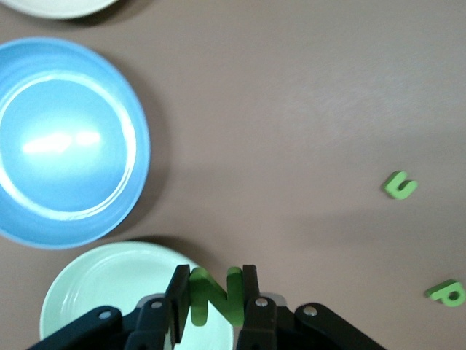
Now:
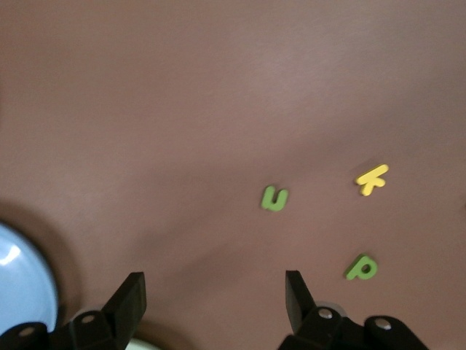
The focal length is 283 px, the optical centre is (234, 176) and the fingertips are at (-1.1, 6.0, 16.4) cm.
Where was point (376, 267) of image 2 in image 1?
[463, 298]
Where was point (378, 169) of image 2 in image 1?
out of view
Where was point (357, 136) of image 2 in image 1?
out of view
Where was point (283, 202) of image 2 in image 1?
[409, 192]
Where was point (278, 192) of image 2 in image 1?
[408, 182]
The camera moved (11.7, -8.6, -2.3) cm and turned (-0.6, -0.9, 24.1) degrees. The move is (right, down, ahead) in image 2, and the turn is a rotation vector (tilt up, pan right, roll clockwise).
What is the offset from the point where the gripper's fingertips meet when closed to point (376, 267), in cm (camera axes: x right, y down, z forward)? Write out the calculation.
In image 1: (463, 298)
Lens distortion: small
Corrected for the turn = (463, 298) rotated by (0.6, 0.9, -24.1) degrees = (500, 190)
Shift in x = 500 - 376 = 124 px
Pixels from centre = 500 - 234 = 266 px
Depth = (focal length * move right - pixels from centre * move ahead) / shift = (283 * 11.7 - 266 * (-2.3)) / 124 = (3311.1 - (-611.8)) / 124 = 3922.9 / 124 = 31.6 cm
Right of the camera ≈ 16.0 cm
Down from the camera ≈ 10.3 cm
From the fingertips = (right, down, depth) - fingertips = (16.0, 10.3, 31.6) - (-1.1, 6.0, 16.4) = (17.1, 4.3, 15.2) cm
Between the fingers? no
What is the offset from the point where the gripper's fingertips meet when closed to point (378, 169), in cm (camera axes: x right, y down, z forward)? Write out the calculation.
In image 1: out of view, so can't triangulate
Depth by eye ≈ 29.1 cm
Right of the camera = (x - centre x) * depth / focal length = (378 - 234) * 29.1 / 283 = 14.8 cm
Down from the camera = (y - centre y) * depth / focal length = (169 - 176) * 29.1 / 283 = -0.7 cm
From the fingertips = (right, down, depth) - fingertips = (14.8, -0.7, 29.1) - (-1.1, 6.0, 16.4) = (15.9, -6.7, 12.7) cm
Between the fingers? no
